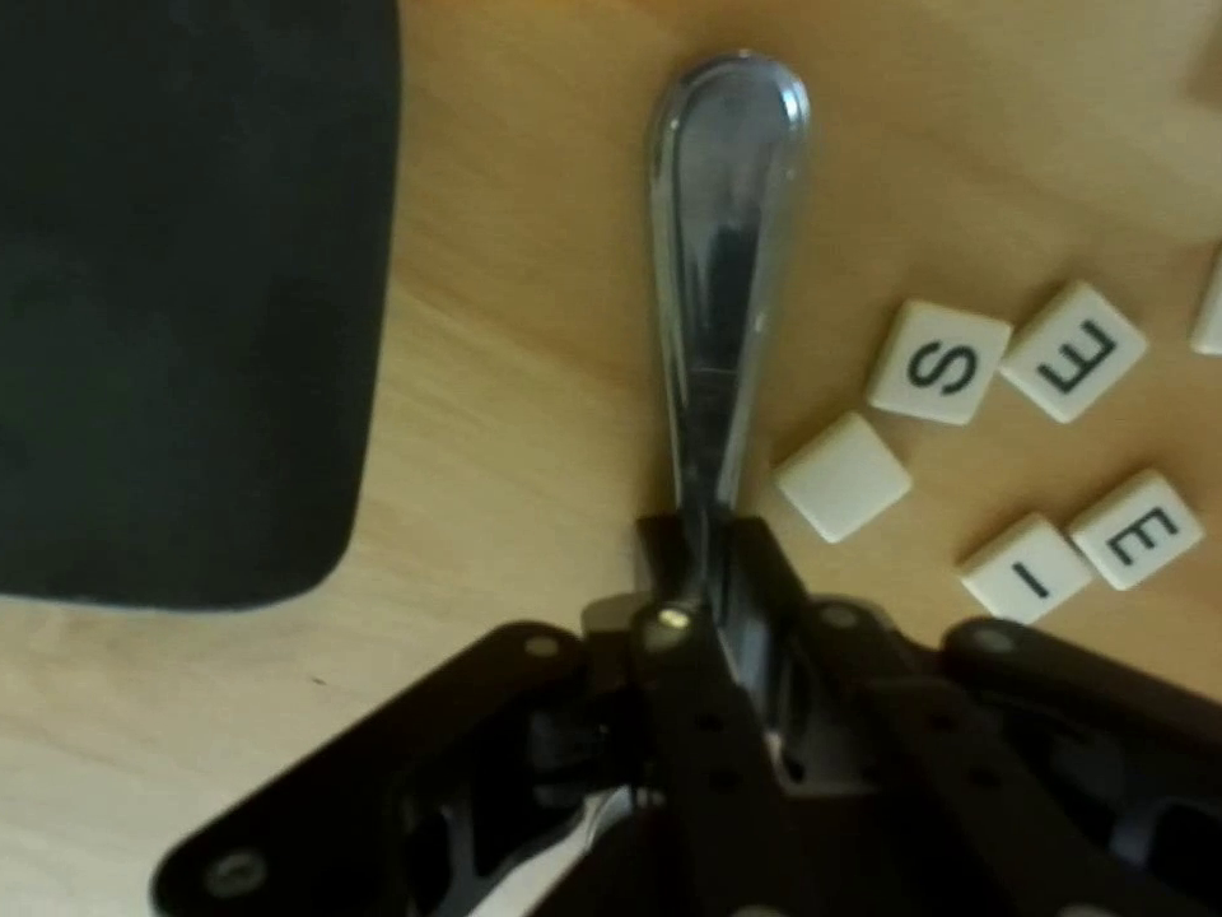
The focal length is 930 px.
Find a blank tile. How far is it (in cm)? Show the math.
Position in the image: (843, 479)
Endpoints: (802, 512), (885, 445)
Apparent size = sqrt((885 - 802)^2 + (512 - 445)^2) = 107 px
Physical size ≈ 1.8 cm
Depth = focal length * physical size / apparent size = 930 * 1.8 / 107 = 15.6 cm
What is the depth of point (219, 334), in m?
0.117
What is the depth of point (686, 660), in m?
0.116
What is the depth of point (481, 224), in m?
0.145
